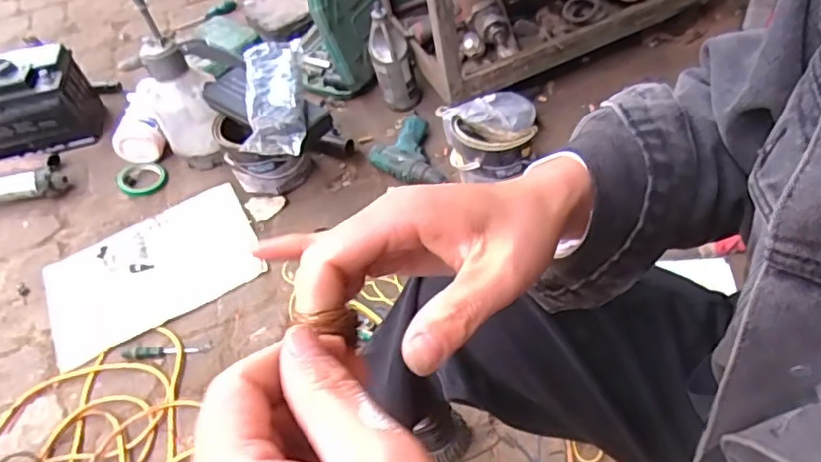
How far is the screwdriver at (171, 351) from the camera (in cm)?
99.1
